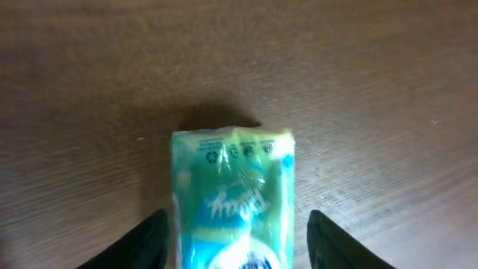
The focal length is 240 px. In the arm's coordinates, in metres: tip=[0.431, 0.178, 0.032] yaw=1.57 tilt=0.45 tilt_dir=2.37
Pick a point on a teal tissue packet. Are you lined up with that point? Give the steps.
Teal tissue packet: pixel (233, 161)
Where the gripper would land: (236, 222)
Offset right in the picture ≈ -0.002 m
Offset up in the picture ≈ 0.026 m
Picture right, in the arm's axes = (cos(yaw), sin(yaw)) = (cos(1.57), sin(1.57)) = (0.001, 1.000)
Picture up, in the arm's axes = (-sin(yaw), cos(yaw)) = (-1.000, 0.001)
Move = offset right * picture right + offset up * picture up = -0.002 * (0.001, 1.000) + 0.026 * (-1.000, 0.001) = (-0.026, -0.002) m
Target = tip + move = (0.431, 0.178) + (-0.026, -0.002) = (0.405, 0.176) m
Length of the move = sqrt((-0.026)^2 + (-0.002)^2) = 0.026 m
Lined up (within 0.02 m)? 0.026 >= 0.02, so no
